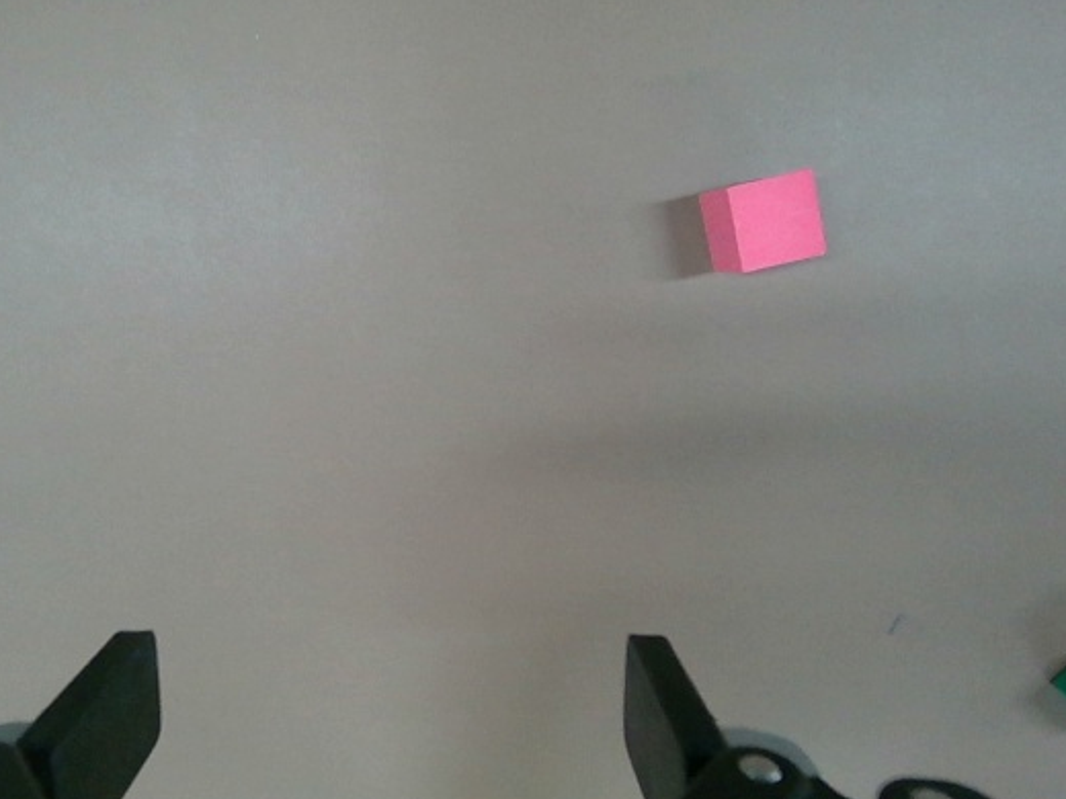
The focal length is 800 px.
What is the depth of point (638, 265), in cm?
59.7
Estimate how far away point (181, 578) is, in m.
0.637
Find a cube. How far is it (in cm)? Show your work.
Location: (765, 222)
Edge pixels: (708, 236), (818, 212)
Apparent size = sqrt((818 - 708)^2 + (236 - 212)^2) = 113 px
True size ≈ 7.4 cm
Distance from the camera = focal length * true size / apparent size = 800 * 7.4 / 113 = 52.4 cm
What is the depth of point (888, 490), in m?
0.627
